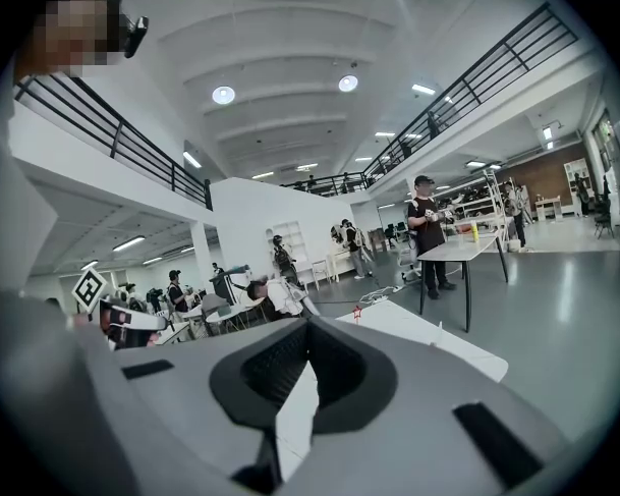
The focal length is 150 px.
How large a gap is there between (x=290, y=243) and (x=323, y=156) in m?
6.10

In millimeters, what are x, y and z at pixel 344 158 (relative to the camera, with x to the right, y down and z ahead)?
(1813, -4717, 7300)

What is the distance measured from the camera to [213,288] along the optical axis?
303.0 centimetres

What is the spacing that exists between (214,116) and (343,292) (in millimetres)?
6637

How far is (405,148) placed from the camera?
404.6 cm

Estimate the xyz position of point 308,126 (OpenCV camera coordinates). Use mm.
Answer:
(-57, -5024, 5392)

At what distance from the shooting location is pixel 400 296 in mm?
2180

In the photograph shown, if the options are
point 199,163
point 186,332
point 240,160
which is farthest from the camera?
point 240,160

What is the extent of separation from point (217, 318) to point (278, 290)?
2.628 feet

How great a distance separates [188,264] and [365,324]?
289.75 inches

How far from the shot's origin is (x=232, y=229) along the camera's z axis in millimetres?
3970

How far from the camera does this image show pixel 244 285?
288.3 centimetres

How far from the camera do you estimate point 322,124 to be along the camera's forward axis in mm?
5389

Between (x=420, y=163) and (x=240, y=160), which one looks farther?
(x=240, y=160)

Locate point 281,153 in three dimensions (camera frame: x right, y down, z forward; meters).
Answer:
(-1.382, -4.543, 6.635)

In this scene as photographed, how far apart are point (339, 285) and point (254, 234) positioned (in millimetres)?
2583

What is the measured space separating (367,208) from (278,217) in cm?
428.5

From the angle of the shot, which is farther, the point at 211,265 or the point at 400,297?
the point at 211,265

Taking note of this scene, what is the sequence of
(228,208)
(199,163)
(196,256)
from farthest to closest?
(199,163) → (228,208) → (196,256)

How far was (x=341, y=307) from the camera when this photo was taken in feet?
8.28

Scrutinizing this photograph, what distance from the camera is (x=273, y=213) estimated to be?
409.2 centimetres

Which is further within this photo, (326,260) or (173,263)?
(173,263)

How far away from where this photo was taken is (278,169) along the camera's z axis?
773.7cm
